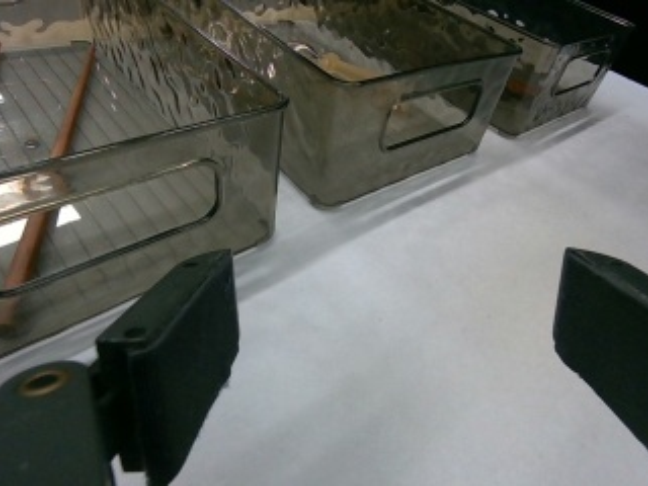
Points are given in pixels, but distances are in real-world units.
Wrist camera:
Q: How far is point (13, 369) away from point (116, 195)?
A: roughly 100 millimetres
Q: how far away is point (436, 154) from the camera in this shot
A: Roughly 284 millimetres.
Q: How far is point (391, 383) from me, looking through this camera?
A: The depth is 179 millimetres.
Q: Is distance camera to point (116, 195) smaller than 330 millimetres? Return a boolean.
A: true
